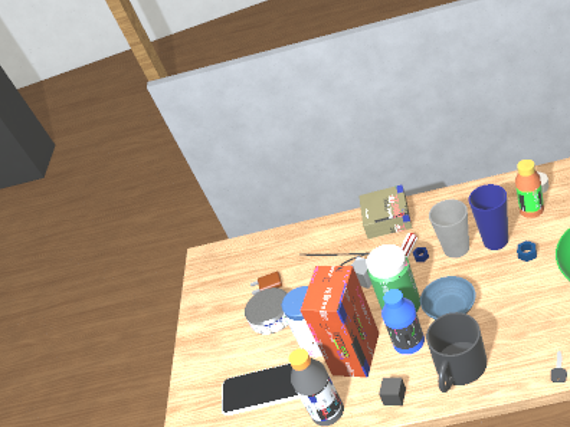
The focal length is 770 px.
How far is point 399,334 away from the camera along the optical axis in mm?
1202

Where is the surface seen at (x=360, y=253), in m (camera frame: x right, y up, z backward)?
(0.142, -0.075, -1.436)

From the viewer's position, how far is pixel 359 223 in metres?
1.50

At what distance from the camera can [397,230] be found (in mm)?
1447

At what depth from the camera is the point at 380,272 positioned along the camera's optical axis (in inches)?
47.86

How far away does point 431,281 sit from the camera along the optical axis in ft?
4.38

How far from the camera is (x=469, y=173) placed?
1795mm

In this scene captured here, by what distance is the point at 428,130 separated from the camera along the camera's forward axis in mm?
1714

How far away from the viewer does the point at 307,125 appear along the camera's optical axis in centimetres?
171.2

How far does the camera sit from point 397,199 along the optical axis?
145.9cm
